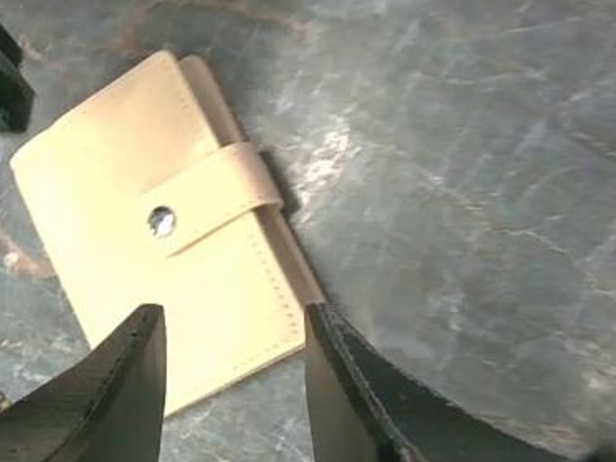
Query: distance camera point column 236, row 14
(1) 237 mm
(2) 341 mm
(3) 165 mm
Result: 1
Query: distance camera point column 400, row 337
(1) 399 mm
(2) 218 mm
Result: 2
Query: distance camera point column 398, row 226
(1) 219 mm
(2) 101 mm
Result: 1
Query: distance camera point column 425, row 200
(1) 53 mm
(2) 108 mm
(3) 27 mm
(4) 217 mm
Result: 4
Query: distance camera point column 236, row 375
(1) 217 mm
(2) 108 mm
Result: 1
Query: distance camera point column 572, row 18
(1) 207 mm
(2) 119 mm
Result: 1
